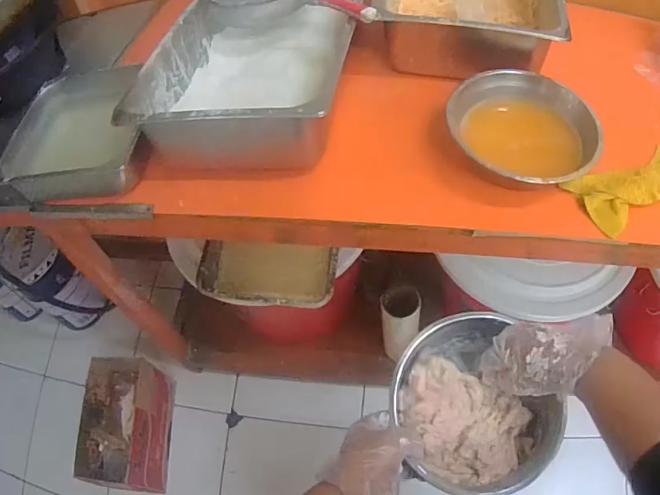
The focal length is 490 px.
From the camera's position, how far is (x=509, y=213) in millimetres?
656

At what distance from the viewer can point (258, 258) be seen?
104.3 cm

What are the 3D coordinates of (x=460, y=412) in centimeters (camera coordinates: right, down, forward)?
(13.2, 17.2, 47.6)

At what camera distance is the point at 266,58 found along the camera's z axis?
2.929 feet

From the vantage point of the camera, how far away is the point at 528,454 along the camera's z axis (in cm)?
48.7

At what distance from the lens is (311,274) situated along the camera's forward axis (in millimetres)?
990

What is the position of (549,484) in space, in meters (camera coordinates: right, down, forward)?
(0.585, 0.666, 1.149)

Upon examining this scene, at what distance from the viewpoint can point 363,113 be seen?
764 millimetres

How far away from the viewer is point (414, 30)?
752 mm

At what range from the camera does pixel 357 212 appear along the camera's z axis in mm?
693

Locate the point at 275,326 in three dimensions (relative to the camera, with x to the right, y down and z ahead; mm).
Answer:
(-160, 221, 1389)

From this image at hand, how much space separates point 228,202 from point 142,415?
0.83 meters

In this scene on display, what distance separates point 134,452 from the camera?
46.79 inches
